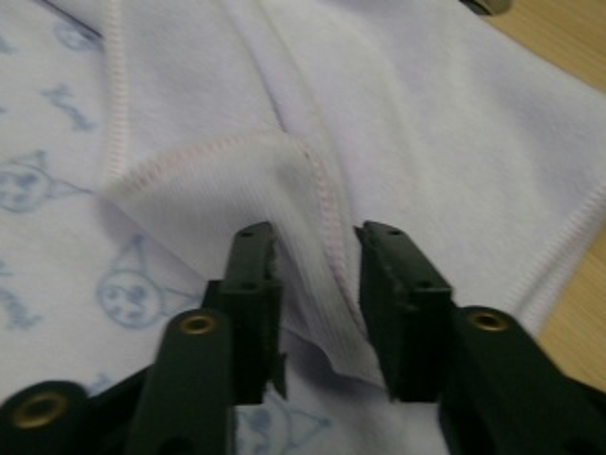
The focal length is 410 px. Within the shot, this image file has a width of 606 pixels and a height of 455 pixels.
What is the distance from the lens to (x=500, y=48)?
199 millimetres

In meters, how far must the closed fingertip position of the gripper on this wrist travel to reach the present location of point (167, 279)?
0.047

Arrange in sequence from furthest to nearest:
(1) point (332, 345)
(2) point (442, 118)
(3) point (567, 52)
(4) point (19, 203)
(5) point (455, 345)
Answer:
(3) point (567, 52), (2) point (442, 118), (4) point (19, 203), (1) point (332, 345), (5) point (455, 345)

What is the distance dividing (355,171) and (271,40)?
0.067m

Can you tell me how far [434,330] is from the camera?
0.240 feet

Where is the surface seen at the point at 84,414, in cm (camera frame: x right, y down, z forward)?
(-3.0, 2.5, 5.4)

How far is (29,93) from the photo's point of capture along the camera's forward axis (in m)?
0.156

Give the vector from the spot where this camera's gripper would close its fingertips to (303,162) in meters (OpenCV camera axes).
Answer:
(-0.003, -0.025, 0.003)

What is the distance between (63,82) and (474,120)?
17.2 cm

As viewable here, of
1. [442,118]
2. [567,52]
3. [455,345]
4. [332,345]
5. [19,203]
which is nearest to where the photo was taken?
[455,345]

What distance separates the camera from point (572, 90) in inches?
7.45

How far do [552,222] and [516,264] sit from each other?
1.26 inches

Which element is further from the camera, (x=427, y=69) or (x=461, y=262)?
(x=427, y=69)

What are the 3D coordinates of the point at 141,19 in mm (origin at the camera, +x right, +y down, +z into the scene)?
(-64, -82, 158)

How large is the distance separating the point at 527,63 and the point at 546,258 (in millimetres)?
98

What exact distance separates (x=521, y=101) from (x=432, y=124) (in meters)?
0.046

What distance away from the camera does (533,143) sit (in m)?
0.180

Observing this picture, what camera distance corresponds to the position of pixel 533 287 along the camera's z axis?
14.9 cm

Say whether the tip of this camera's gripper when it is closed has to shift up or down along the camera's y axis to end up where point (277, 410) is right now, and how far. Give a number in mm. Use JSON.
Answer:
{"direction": "down", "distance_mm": 47}

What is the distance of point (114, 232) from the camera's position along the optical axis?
0.136 metres

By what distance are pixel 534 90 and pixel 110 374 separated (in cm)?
20.4

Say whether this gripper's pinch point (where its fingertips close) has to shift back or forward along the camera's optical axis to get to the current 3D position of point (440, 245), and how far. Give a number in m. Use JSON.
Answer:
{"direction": "forward", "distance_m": 0.029}

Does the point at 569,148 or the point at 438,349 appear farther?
the point at 569,148

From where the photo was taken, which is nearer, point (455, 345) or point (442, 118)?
point (455, 345)

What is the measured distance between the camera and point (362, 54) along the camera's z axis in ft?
0.600

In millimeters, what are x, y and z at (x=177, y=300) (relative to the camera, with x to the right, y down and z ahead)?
(-39, 22, 125)

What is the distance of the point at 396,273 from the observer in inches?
3.07
